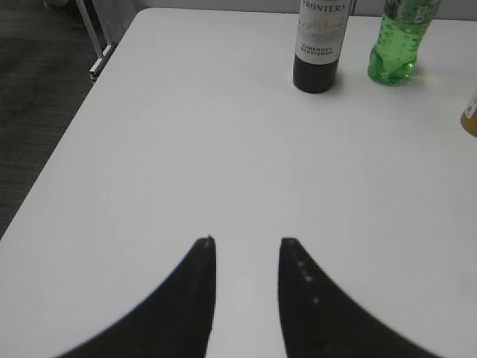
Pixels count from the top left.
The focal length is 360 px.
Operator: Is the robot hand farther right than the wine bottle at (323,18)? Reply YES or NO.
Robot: NO
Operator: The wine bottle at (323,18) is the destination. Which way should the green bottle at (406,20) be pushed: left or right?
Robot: left
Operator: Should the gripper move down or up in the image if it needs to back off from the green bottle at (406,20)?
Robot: down
